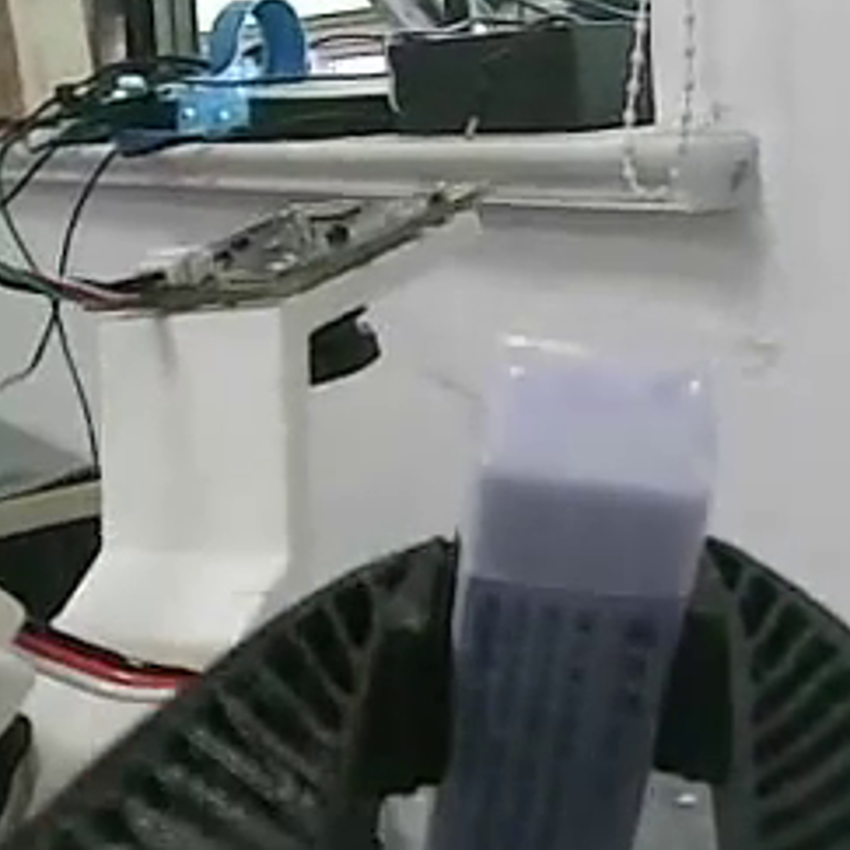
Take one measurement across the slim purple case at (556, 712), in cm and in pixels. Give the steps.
True size ~ 1.6 cm
Endpoints: (454, 694), (654, 730)
Size in pixels = sqrt((654 - 454)**2 + (730 - 694)**2) = 203 px
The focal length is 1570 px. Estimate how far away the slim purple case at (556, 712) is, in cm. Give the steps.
Depth = focal length * true size / size in pixels = 1570 * 1.6 / 203 = 12.4 cm
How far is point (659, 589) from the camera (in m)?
0.117
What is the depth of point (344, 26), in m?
1.426
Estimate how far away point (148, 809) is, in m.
0.093
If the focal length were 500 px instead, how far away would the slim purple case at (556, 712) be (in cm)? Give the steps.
Depth = focal length * true size / size in pixels = 500 * 1.6 / 203 = 3.9 cm
